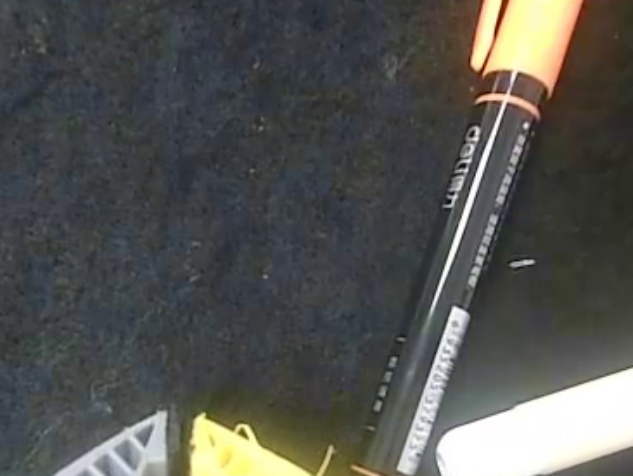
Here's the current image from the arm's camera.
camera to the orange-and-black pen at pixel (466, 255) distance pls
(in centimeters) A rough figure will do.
14 cm
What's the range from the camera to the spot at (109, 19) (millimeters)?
146 mm
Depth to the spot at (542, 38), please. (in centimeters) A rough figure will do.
14 cm
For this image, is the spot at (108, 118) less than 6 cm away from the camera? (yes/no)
No
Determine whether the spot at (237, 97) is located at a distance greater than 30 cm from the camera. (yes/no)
No
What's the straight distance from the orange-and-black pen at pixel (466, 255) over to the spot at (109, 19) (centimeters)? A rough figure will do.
8 cm
